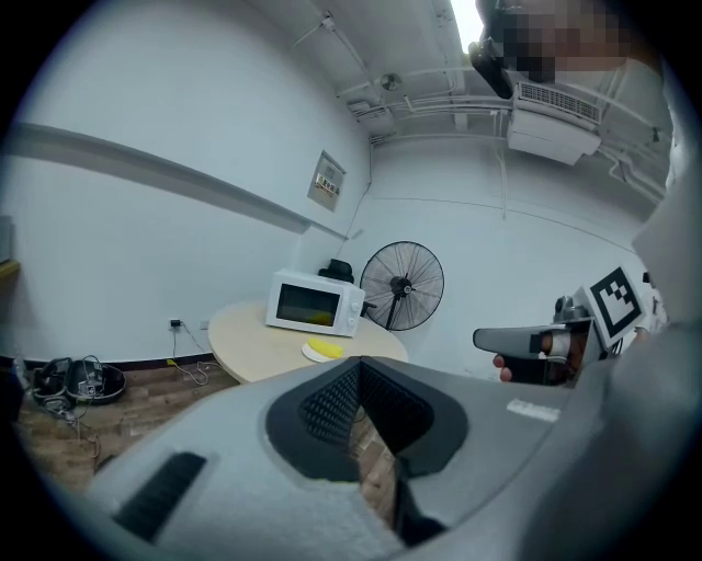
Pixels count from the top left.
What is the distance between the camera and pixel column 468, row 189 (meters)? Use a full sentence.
Relative to the camera, pixel column 468, row 189 sits at a depth of 1.54 metres.
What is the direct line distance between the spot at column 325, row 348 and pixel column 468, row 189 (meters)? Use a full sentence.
Going straight from the spot at column 325, row 348 to pixel column 468, row 189 covers 2.15 metres.
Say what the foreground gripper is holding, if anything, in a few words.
Nothing, it's empty.
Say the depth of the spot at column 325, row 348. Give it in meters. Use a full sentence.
The depth of the spot at column 325, row 348 is 0.61 metres.
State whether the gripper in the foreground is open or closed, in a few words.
It is open.
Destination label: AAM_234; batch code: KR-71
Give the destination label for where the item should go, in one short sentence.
The destination label is AAM_234.
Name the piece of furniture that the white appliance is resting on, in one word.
Table
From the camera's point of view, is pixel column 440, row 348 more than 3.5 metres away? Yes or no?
no
